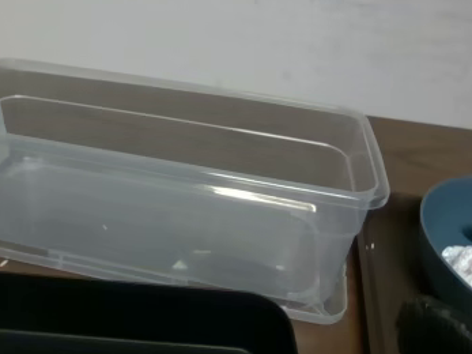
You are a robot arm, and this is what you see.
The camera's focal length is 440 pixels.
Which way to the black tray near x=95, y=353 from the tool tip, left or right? left
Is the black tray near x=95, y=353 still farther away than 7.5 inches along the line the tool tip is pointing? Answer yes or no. no
